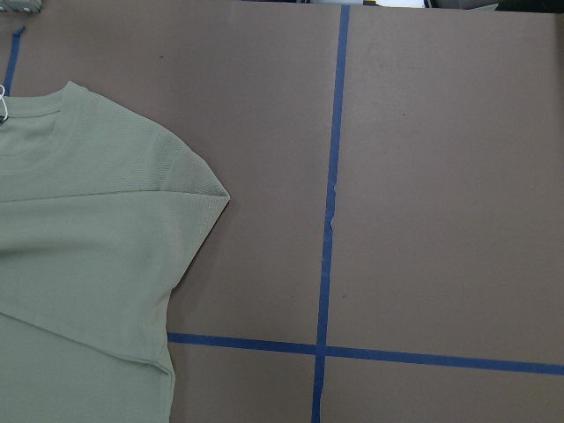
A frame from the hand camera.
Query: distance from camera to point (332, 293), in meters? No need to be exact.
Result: 0.43 m.
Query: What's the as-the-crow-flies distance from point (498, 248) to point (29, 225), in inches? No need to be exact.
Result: 20 in.
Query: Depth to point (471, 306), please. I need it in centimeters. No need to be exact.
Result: 42 cm.
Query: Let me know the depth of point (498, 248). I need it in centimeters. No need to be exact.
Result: 43 cm.
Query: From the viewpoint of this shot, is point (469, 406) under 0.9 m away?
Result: Yep.
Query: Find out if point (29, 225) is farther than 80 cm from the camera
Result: Nope.
